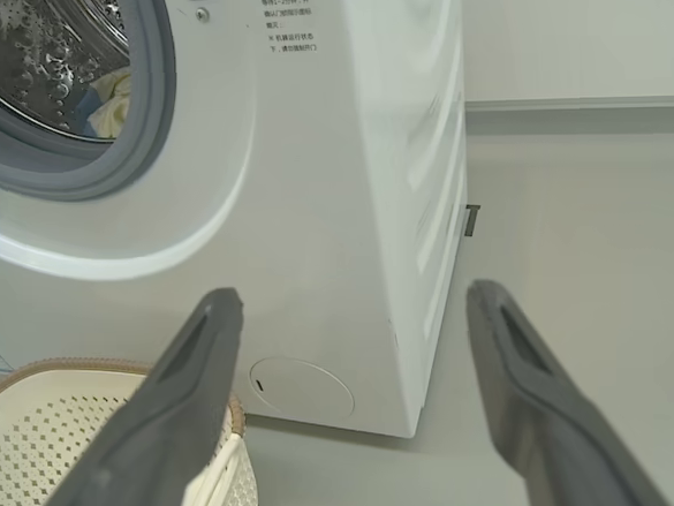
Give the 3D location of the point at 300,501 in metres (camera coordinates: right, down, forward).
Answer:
(-0.037, 0.246, 0.579)

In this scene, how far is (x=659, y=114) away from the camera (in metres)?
1.021

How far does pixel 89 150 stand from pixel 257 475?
1.196 feet

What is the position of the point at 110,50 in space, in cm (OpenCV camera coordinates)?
(-26.9, -24.0, 67.3)

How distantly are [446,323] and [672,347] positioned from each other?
0.256 metres

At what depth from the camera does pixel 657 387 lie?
604 mm

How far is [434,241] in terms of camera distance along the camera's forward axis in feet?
1.991

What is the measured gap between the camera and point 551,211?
85.7 cm

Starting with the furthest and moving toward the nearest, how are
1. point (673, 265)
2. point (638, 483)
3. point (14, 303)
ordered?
point (673, 265), point (14, 303), point (638, 483)

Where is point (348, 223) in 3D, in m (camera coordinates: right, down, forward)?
(0.008, -0.022, 0.409)

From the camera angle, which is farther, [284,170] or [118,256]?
[118,256]

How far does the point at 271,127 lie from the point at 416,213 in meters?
0.188

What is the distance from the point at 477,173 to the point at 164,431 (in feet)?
3.085

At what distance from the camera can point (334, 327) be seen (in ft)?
1.622

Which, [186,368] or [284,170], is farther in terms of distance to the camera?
[284,170]

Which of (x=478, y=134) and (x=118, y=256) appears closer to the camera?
(x=118, y=256)

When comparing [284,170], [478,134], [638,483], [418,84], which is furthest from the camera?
[478,134]

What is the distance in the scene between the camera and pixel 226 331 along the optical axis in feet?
0.320

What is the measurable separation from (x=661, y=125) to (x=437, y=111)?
0.653m

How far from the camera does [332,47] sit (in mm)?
323

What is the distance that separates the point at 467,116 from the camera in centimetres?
112.6

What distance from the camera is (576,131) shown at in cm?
102.3

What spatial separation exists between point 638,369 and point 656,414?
0.186 ft
